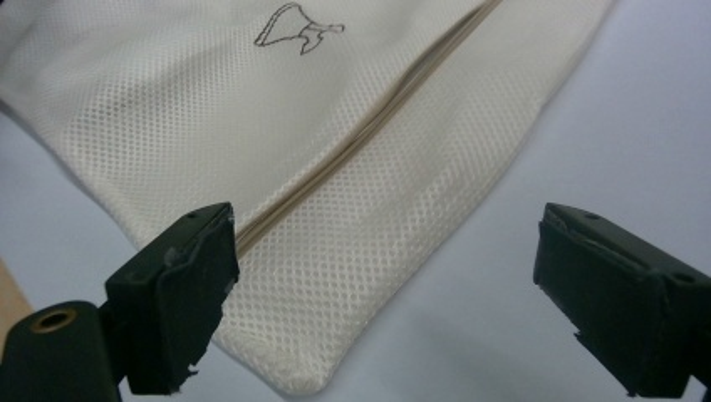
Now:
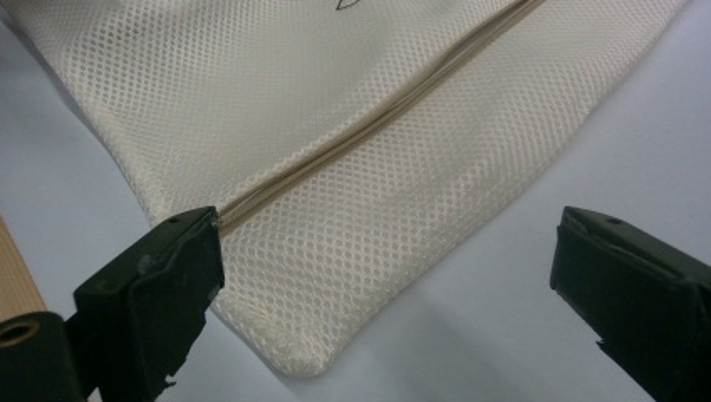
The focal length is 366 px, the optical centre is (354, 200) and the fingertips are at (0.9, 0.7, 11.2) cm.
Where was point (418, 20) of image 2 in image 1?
[373, 52]
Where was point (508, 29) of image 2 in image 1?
[457, 45]
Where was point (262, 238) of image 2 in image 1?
[254, 273]
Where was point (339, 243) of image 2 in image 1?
[324, 266]
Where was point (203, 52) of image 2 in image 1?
[186, 113]
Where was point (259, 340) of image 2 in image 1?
[262, 367]
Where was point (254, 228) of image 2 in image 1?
[246, 265]
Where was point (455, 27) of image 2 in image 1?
[407, 52]
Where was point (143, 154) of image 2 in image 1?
[141, 214]
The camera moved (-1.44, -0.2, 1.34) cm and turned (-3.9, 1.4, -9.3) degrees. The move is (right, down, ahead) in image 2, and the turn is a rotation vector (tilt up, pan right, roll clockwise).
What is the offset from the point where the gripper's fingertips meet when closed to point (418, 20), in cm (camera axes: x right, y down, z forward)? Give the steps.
Same point in image 1: (373, 52)
Lens distortion: small
Without the rotation = (373, 52) rotated by (3.9, -1.4, 9.3) degrees = (391, 27)
Disparity in x = 391 − 418 = -27 px
Pixels from centre = 391 − 354 = 37 px
Depth = (focal length × move right − pixels from centre × move ahead) ÷ disparity = (366 × (-1.44) − 37 × 1.34) ÷ (-27) = (-527.04 − 49.58) ÷ (-27) = -576.62 ÷ (-27) = 21.4 cm
Right of the camera = (x − centre x) × depth ÷ focal length = (418 − 354) × 21.4 ÷ 366 = 3.7 cm
Down from the camera = (y − centre y) × depth ÷ focal length = (20 − 200) × 21.4 ÷ 366 = -10.5 cm
Offset = (right, down, depth) − fingertips = (3.7, -10.5, 21.4) − (0.9, 0.7, 11.2) = (2.8, -11.2, 10.2) cm
Is that point where the fingertips would close? no
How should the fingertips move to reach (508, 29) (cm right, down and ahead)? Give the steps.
Same point in image 1: (457, 45)
Lens distortion: small
Without the rotation = (457, 45) rotated by (3.9, -1.4, 9.3) degrees = (477, 35)
Disparity in x = 477 − 508 = -31 px
Pixels from centre = 477 − 354 = 123 px
Depth = (focal length × move right − pixels from centre × move ahead) ÷ disparity = (366 × (-1.44) − 123 × 1.34) ÷ (-31) = (-527.04 − 164.82) ÷ (-31) = -691.86 ÷ (-31) = 22.3 cm
Right of the camera ≈ 9.5 cm
Down from the camera ≈ -10.6 cm
Offset = (right, down, depth) − fingertips = (9.5, -10.6, 22.3) − (0.9, 0.7, 11.2) = (8.6, -11.3, 11.1) cm
Is that point where the fingertips would close? no
